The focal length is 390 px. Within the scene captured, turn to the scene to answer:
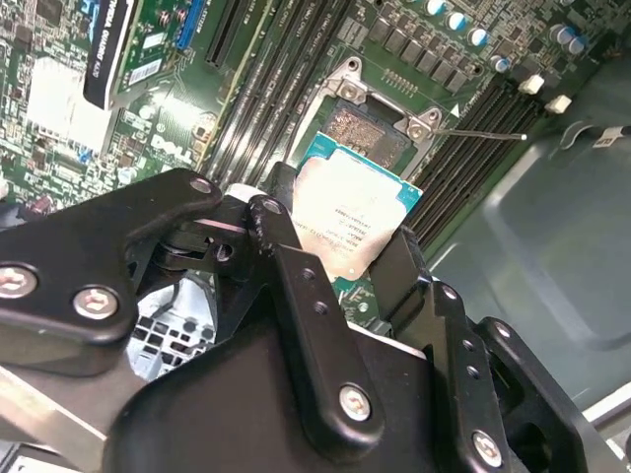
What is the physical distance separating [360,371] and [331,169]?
0.082 meters

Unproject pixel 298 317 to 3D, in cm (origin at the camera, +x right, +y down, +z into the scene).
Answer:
(-0.3, 1.6, 7.3)

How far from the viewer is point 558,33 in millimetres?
200

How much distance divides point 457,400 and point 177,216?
7.2 cm

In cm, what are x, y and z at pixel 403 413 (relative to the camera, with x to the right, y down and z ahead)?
(1.7, 3.4, 7.4)

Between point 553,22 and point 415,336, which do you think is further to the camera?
point 553,22

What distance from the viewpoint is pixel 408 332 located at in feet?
0.373

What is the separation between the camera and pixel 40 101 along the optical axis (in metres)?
0.219

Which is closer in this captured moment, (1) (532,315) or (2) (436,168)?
(1) (532,315)

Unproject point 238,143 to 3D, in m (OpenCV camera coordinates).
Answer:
(-0.047, -0.056, 0.239)

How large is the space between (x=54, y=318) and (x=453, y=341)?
80 mm

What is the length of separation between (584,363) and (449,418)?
110mm

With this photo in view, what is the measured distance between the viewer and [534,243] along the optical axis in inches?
8.16

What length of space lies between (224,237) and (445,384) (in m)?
0.064

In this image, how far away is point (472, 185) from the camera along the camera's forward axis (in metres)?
0.250

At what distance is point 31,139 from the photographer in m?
0.242

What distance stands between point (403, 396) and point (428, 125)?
7.37 inches

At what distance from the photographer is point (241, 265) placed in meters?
0.108

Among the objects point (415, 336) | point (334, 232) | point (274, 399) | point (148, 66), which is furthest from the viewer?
point (148, 66)

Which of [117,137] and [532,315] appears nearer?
[532,315]

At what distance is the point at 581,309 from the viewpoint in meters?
0.164

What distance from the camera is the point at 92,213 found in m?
0.077

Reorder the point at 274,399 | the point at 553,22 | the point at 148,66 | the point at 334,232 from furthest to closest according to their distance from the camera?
the point at 553,22 > the point at 148,66 > the point at 334,232 > the point at 274,399
